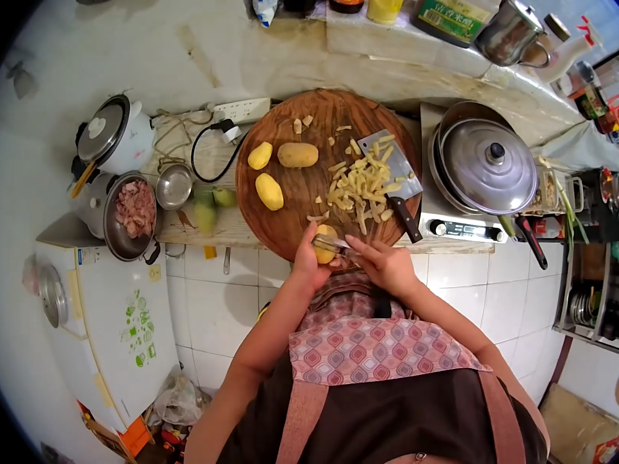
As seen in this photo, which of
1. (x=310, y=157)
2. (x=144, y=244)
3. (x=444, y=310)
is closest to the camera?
(x=444, y=310)

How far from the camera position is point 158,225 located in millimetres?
632

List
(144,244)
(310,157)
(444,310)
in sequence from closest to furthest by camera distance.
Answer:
(444,310) → (310,157) → (144,244)

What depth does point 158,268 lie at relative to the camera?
118.2cm

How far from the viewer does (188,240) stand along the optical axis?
25.32 inches

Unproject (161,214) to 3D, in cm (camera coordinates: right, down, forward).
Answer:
(-46.8, -5.4, 64.6)

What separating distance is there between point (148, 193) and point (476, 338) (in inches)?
35.23

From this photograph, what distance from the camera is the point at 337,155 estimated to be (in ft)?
1.848

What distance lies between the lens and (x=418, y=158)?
55.7 cm

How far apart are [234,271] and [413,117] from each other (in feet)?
3.781

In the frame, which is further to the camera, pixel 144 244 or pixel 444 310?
pixel 144 244

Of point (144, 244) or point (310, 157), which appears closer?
point (310, 157)

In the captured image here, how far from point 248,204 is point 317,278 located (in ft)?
0.874

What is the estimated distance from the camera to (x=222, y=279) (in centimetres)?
133.2

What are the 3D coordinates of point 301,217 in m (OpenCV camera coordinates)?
(-0.018, -0.035, 0.561)

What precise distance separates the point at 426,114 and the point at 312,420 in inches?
27.89

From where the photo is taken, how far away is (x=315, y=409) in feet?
0.559

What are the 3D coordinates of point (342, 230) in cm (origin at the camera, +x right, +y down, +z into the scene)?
(7.8, -0.4, 55.7)

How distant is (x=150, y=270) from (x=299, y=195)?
1.086 m

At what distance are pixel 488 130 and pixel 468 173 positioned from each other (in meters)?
0.154

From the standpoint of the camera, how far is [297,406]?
166 mm

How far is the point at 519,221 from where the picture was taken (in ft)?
1.443
